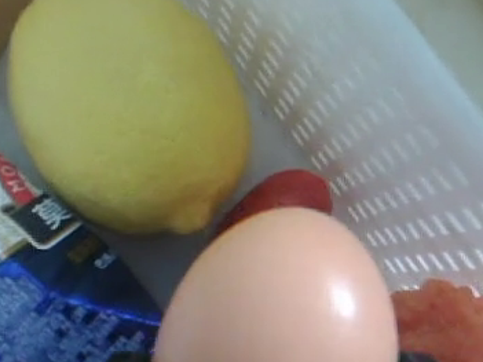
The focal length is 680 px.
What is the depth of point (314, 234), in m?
0.107
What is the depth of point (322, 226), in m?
0.110
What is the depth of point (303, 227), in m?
0.108
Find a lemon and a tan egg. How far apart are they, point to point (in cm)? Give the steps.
Lemon: at (128, 103), depth ≈ 15.1 cm
Tan egg: at (275, 361), depth ≈ 9.6 cm
Offset across the image ≈ 5.6 cm
Depth offset = 15.1 - 9.6 = 5.5 cm
Straight-line distance = sqrt(offset across the image^2 + depth offset^2) = sqrt(5.6^2 + 5.5^2) = 7.8 cm
